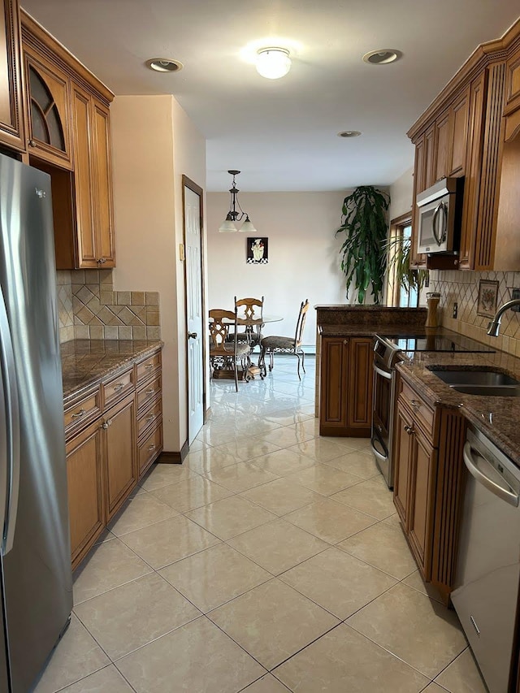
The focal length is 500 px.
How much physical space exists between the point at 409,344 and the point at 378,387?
473 mm

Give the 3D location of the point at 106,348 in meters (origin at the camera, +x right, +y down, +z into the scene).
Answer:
(-0.95, 0.02, 3.08)

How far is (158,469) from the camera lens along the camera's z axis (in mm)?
3512

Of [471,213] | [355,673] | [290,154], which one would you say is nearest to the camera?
[355,673]

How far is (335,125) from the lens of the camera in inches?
154

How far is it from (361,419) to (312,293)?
13.1 ft

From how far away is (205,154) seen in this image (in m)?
4.76

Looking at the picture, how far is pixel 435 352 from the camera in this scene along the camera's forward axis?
2.89 meters

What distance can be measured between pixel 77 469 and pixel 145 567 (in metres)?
0.60

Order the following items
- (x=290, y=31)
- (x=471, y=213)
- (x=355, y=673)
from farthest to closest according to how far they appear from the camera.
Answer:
(x=471, y=213), (x=290, y=31), (x=355, y=673)

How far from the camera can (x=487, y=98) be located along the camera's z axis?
2555 mm

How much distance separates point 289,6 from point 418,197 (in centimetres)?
190

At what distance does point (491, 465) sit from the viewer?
1.60 metres

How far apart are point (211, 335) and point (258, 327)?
92 cm

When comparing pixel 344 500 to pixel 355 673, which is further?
pixel 344 500

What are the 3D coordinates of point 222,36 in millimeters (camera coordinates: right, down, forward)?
(-180, -1471, 2363)

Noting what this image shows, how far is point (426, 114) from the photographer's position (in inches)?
138

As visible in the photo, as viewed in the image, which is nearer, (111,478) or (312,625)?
(312,625)

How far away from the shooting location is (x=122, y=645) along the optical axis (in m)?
1.85

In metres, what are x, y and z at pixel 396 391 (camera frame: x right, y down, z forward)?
(0.81, 0.27, 2.96)

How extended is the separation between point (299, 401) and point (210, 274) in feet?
11.2

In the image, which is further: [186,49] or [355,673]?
[186,49]

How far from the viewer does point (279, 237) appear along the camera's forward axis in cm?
779
